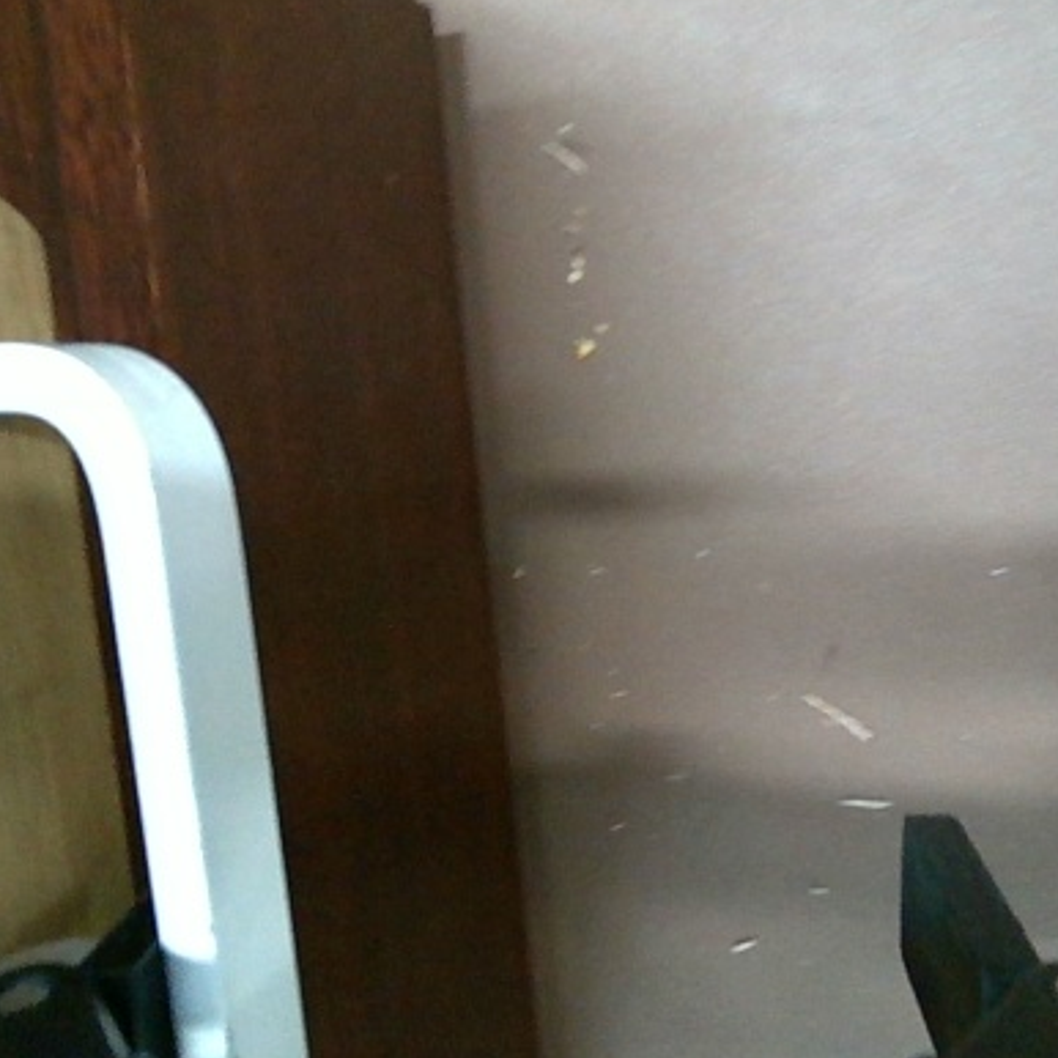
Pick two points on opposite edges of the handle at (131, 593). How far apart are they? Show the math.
True size: about 8.8 cm
Endpoints: (31, 346), (303, 1019)
Size in pixels = sqrt((303 - 31)^2 + (1019 - 346)^2) = 726 px
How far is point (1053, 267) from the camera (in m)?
0.218
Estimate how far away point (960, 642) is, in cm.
23.4
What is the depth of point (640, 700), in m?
0.263
